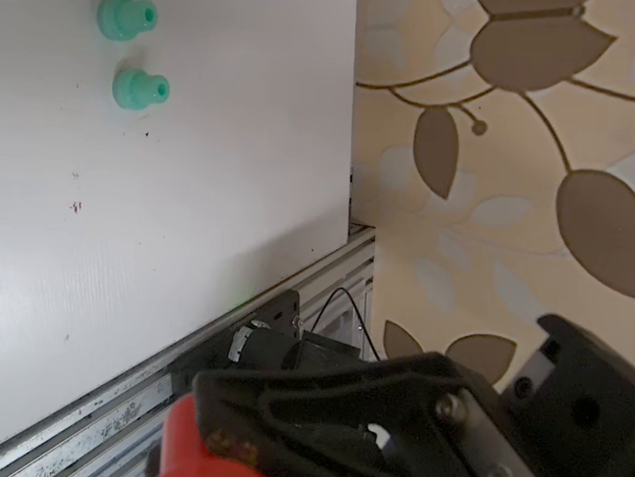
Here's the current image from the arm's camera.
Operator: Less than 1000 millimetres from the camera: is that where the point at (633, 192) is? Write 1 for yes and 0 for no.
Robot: 1
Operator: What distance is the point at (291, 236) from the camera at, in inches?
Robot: It's 22.8 inches away.
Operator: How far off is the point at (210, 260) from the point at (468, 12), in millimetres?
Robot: The distance is about 420 millimetres.
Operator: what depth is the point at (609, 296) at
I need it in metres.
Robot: 0.654 metres, roughly.
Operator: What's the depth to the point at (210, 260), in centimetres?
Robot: 46.3 centimetres or so.
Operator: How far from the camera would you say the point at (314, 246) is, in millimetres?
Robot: Looks like 630 millimetres.
